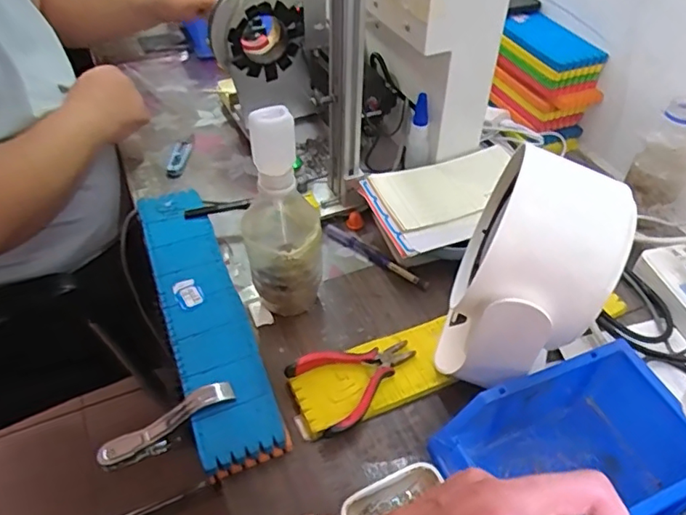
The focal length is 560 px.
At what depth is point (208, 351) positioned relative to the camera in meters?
0.53

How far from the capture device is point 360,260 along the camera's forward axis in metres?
0.65

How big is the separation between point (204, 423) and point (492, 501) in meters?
0.29

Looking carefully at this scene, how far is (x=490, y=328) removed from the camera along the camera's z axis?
42.5 cm

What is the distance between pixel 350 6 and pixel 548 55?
1.128ft

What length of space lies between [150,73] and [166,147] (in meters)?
0.33

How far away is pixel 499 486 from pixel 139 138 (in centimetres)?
74.4

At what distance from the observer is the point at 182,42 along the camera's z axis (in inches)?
45.10

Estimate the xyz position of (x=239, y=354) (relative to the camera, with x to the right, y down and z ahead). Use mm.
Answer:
(-96, 90, 526)

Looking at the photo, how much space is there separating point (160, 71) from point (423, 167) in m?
0.65

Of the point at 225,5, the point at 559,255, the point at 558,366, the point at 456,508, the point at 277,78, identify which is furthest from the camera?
the point at 277,78

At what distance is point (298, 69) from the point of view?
30.06 inches

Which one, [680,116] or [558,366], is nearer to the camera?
[558,366]

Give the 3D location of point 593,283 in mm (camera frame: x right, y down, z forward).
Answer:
(179, 18, 388)

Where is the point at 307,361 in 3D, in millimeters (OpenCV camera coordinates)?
(-33, 95, 514)

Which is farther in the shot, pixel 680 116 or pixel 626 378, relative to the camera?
pixel 680 116

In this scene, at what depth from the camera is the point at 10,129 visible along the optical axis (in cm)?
65.0

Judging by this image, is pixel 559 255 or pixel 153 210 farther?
pixel 153 210

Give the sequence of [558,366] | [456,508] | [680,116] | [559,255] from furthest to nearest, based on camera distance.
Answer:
[680,116] → [558,366] → [559,255] → [456,508]

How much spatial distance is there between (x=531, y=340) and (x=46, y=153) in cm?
56.0

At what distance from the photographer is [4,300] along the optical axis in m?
0.67

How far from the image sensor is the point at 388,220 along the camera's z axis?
624mm

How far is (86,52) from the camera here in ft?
3.69
